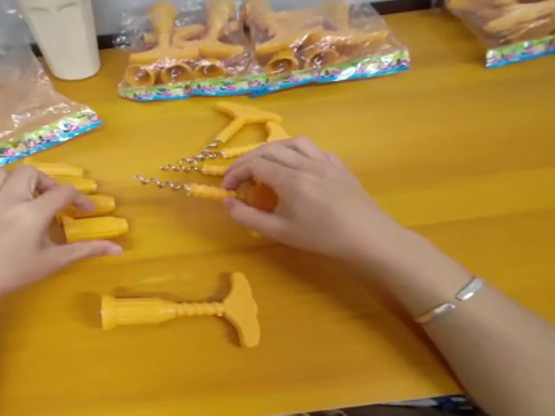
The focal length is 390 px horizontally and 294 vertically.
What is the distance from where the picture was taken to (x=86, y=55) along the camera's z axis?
1.486 feet

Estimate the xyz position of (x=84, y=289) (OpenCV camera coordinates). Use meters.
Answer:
(-0.154, 0.087, 0.285)

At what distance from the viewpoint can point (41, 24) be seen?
0.397 metres

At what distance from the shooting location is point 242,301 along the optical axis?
0.297 meters

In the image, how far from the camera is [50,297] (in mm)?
273

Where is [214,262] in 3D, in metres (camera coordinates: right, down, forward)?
(-0.053, 0.061, 0.329)

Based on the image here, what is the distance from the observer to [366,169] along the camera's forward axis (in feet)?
1.410

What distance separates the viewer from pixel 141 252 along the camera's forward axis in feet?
1.057

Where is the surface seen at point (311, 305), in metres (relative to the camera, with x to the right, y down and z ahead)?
(0.025, 0.102, 0.320)

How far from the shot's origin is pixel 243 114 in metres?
0.460

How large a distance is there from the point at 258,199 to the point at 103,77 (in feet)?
1.114

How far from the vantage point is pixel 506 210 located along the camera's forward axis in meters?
0.410

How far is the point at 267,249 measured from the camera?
1.141 feet
